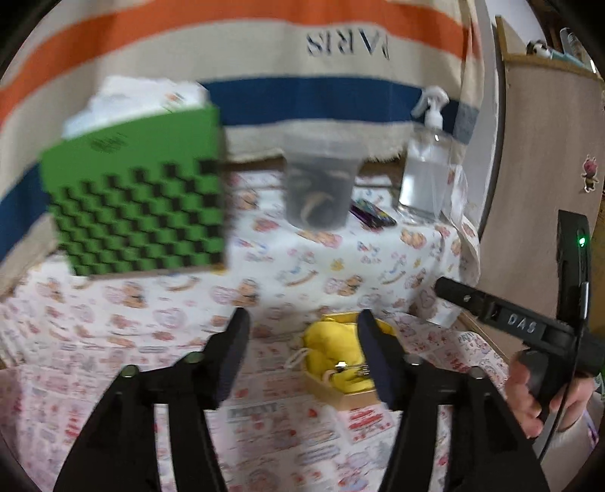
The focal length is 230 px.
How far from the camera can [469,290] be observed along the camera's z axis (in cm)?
14.7

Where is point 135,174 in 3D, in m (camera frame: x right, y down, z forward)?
(-0.123, -0.058, 0.133)

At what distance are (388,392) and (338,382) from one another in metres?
0.151

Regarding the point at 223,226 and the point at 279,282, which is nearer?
the point at 223,226

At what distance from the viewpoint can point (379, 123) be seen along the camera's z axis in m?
0.264

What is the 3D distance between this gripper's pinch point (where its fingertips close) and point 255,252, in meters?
0.114

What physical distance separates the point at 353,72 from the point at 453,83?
0.496 ft

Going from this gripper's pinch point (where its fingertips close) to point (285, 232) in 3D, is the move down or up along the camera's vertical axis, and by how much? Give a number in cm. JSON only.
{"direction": "up", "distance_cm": 5.7}

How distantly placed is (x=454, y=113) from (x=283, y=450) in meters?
0.470

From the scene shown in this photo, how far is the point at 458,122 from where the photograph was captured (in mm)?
241

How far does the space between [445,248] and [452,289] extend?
171 mm

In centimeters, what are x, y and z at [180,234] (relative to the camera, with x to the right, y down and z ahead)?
(-9.8, -1.5, 17.1)

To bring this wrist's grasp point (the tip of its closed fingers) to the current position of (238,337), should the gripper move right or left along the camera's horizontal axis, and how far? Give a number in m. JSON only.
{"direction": "left", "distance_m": 0.027}

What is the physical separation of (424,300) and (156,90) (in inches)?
17.88

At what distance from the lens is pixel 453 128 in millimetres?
258

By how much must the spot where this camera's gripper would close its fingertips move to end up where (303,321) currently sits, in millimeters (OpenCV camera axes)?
(3, 56, 169)

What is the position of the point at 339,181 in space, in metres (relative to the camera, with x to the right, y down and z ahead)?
(0.041, -0.076, 0.239)

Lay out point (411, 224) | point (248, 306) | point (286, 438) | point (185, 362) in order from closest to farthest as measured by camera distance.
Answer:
point (185, 362)
point (286, 438)
point (248, 306)
point (411, 224)

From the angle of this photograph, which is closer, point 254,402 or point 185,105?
point 185,105

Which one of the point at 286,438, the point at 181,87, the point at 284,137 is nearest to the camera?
the point at 181,87

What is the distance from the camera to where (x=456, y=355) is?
274 millimetres

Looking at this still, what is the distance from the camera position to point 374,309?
13.40 inches

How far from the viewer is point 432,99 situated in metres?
0.242

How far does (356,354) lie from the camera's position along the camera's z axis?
26.1cm

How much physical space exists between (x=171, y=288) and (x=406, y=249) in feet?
0.941

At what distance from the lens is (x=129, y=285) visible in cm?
19.7
